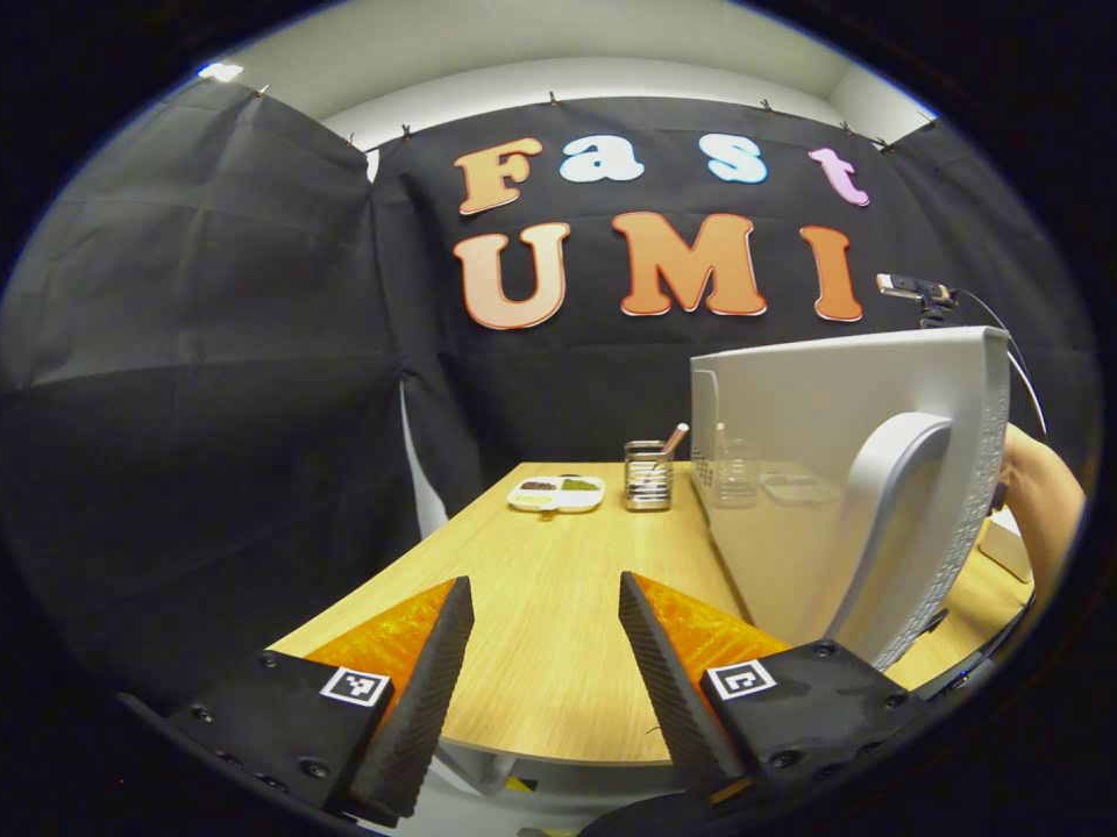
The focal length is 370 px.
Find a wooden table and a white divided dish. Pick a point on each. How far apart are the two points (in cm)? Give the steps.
Wooden table: pixel (556, 581), depth ≈ 36.0 cm
White divided dish: pixel (556, 493), depth ≈ 64.3 cm
Offset across the image ≈ 5.2 cm
Depth offset = 64.3 - 36.0 = 28.3 cm
Straight-line distance = √(offset across the image² + depth offset²) = √(5.2² + 28.3²) = 28.8 cm
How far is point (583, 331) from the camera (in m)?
0.90
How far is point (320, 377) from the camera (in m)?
0.73
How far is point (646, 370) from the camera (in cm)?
87.5
